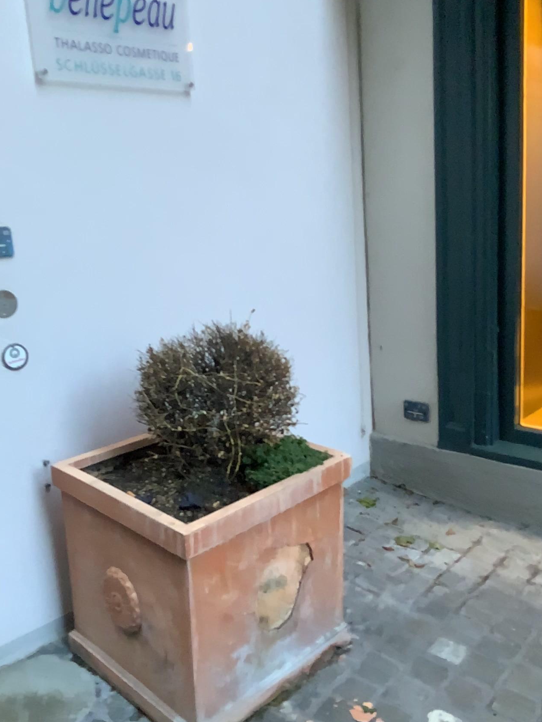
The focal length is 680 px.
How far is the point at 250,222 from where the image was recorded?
2309 millimetres

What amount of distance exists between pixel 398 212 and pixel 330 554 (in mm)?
1407

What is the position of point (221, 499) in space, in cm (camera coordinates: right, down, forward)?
(-12, 33, 160)

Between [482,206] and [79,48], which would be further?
[482,206]

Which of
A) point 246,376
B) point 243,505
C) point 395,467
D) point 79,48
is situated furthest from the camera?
point 395,467

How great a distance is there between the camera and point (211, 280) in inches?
87.1

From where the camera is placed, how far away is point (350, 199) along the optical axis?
2676mm

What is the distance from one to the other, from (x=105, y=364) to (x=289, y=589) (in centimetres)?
82

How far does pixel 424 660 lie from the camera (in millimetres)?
1775

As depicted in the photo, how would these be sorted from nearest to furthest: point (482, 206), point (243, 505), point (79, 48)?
point (243, 505) → point (79, 48) → point (482, 206)

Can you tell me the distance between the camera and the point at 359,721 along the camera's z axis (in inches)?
62.1

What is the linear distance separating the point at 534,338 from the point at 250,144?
1.24 metres

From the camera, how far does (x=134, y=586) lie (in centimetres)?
159

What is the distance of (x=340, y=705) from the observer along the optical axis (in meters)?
1.63

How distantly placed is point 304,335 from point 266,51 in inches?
38.8

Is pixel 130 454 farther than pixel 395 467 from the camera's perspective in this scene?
No

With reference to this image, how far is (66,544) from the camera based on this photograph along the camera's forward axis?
71.7 inches

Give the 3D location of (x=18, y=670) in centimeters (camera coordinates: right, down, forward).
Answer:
(-67, 83, 179)

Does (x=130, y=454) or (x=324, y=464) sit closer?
(x=324, y=464)

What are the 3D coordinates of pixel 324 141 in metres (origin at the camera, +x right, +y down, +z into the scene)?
(0.20, -0.81, 2.53)

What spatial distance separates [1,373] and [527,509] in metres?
1.83

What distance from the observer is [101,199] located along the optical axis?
190 centimetres

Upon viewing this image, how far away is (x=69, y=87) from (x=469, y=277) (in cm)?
147
